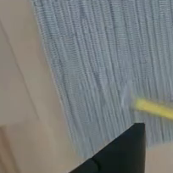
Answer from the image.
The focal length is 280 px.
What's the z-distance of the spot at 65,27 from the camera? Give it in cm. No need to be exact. 20 cm
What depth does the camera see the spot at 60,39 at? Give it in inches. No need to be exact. 8 in
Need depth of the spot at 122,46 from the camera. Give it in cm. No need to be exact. 20 cm
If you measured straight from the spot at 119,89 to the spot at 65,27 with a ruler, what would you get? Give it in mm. 58 mm
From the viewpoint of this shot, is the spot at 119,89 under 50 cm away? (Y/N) Y
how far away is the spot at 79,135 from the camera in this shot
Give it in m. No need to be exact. 0.21 m
